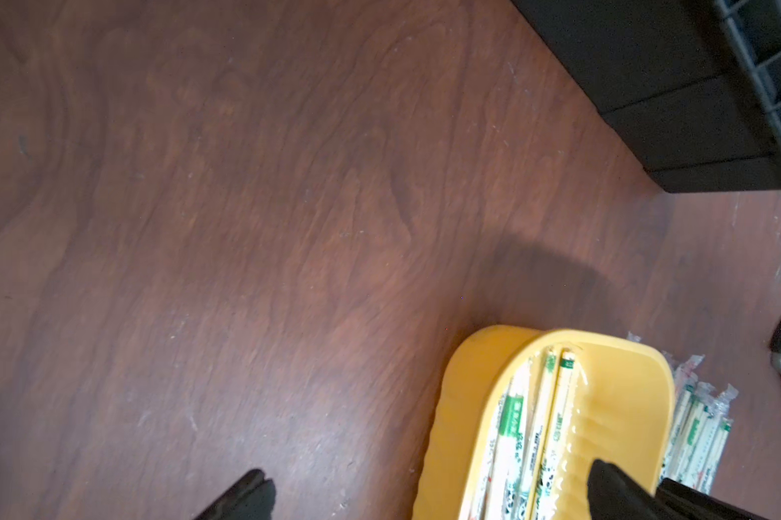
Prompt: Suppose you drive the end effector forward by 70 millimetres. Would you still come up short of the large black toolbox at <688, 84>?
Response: yep

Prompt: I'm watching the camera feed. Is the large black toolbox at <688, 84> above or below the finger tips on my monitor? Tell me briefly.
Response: The large black toolbox at <688, 84> appears above the finger tips in the 2D image.

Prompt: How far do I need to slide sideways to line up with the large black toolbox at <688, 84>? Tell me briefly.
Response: Around 144 millimetres right.

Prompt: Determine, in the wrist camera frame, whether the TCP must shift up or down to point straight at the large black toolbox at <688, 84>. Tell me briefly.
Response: Direction: up.

